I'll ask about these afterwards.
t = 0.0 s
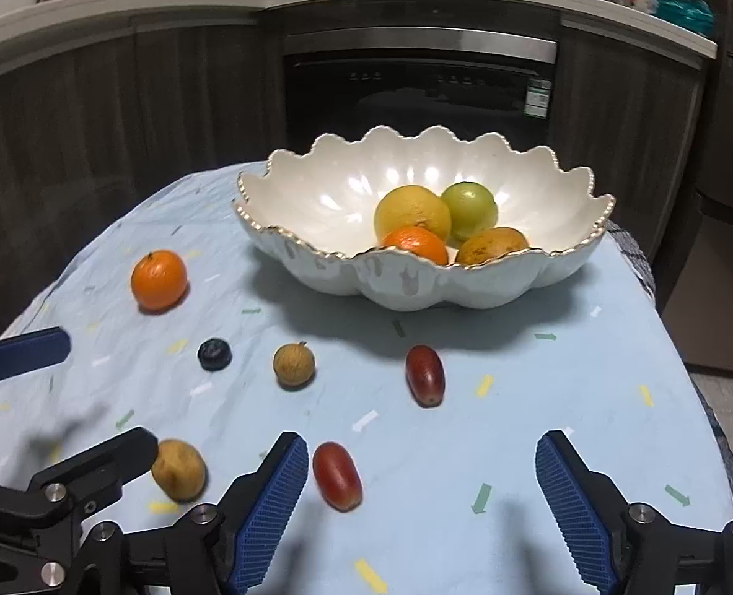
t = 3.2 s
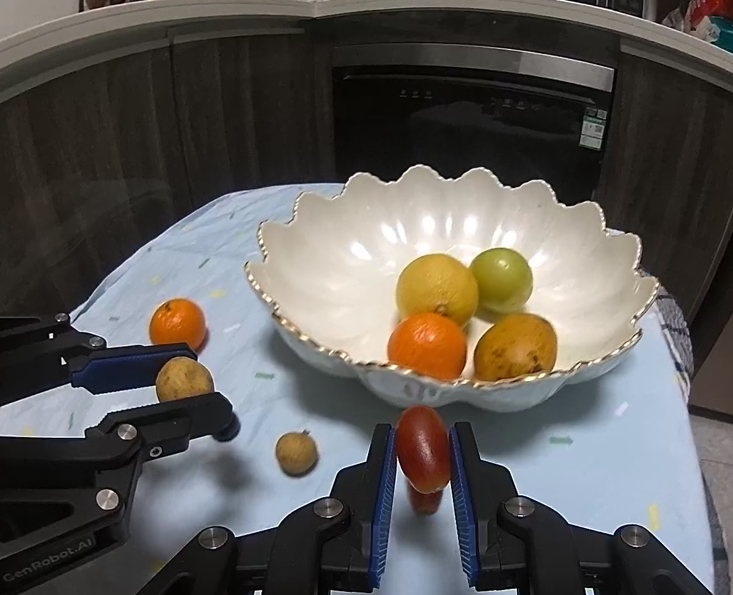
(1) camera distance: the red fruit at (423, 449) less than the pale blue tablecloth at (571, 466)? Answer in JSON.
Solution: {"answer": true}
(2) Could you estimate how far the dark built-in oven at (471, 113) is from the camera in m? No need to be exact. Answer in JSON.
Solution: {"answer_m": 0.69}
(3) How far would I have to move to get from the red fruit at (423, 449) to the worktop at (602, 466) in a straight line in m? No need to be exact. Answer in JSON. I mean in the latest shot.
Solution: {"answer_m": 0.13}
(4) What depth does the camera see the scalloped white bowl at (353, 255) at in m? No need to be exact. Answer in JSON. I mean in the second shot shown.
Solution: {"answer_m": 0.34}
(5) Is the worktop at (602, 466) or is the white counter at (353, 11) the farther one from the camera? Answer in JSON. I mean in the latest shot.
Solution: {"answer": "white counter"}
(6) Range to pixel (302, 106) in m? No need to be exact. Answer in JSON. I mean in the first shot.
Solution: {"answer_m": 0.81}
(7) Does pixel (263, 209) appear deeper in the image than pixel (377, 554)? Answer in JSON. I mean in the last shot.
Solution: {"answer": true}
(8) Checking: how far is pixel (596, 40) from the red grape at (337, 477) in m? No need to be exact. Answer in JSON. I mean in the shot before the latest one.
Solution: {"answer_m": 0.84}
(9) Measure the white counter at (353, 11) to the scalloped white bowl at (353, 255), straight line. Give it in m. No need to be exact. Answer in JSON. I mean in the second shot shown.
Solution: {"answer_m": 0.63}
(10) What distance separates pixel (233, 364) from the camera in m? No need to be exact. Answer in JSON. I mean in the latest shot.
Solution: {"answer_m": 0.26}
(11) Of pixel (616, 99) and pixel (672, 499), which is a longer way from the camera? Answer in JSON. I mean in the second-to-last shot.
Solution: {"answer": "pixel (616, 99)"}
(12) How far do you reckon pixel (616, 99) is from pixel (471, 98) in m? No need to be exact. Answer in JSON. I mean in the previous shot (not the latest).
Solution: {"answer_m": 0.31}
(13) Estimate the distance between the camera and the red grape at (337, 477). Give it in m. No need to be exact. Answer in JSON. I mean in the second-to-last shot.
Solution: {"answer_m": 0.14}
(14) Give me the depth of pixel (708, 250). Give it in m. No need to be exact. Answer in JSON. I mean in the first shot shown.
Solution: {"answer_m": 0.56}
